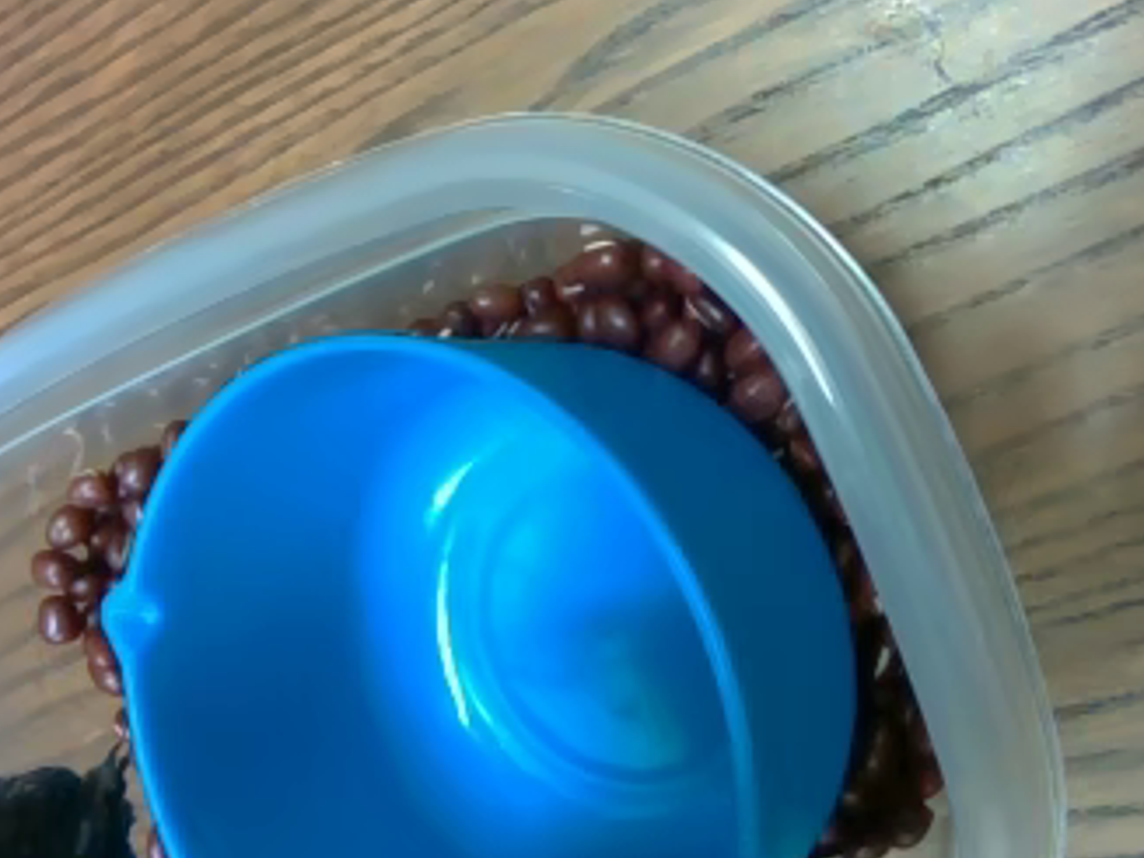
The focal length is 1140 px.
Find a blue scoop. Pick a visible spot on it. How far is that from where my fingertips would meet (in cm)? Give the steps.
Where the fingertips would meet: at (684, 833), depth ≈ 9.5 cm
Blue scoop: at (474, 611), depth ≈ 16.8 cm
Forward = object depth - fingertip depth = 16.8 - 9.5 = 7.3 cm
Right of the fingertips ≈ -3.1 cm
Down from the fingertips ≈ -0.6 cm
Distance = √(forward² + right² + down²) = √(7.3² + (-3.1)² + (-0.6)²) = 8.0 cm
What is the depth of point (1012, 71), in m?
0.162
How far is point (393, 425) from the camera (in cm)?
15.6
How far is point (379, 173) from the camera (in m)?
0.118
